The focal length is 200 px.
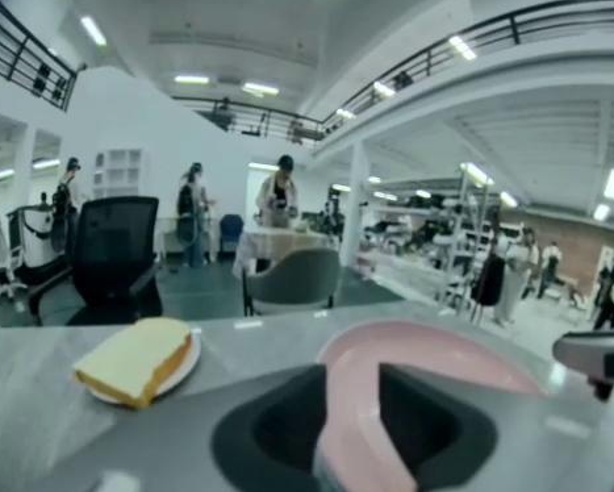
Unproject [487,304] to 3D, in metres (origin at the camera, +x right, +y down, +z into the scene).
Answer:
(1.760, 0.558, 1.394)

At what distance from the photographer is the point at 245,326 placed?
11.97 inches

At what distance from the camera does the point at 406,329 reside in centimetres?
25.0

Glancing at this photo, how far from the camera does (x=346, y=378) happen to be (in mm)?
186

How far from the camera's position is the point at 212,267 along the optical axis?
122.60 inches

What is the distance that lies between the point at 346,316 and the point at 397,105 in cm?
303.2

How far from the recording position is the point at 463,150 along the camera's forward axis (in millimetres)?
2728

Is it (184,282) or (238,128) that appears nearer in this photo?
(184,282)

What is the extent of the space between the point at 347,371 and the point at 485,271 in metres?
2.020

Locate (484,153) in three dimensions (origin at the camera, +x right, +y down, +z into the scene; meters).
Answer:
(2.795, -1.648, 2.313)

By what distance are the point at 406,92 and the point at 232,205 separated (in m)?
3.285

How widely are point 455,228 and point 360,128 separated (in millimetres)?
2492

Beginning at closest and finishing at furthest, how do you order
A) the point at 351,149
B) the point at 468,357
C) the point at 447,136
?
the point at 468,357, the point at 447,136, the point at 351,149

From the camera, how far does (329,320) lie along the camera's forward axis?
332mm

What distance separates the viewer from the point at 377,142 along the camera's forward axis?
3.608 meters

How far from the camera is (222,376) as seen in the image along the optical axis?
196 mm

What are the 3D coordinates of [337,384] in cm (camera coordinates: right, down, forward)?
(2.6, 14.4, 17.5)

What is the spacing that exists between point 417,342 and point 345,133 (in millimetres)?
4108

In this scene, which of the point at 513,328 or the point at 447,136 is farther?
the point at 447,136

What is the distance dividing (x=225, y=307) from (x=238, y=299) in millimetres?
207

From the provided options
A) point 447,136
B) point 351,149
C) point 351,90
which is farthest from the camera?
point 351,90

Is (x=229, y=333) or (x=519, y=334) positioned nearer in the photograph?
(x=229, y=333)

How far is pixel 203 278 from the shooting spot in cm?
267.7
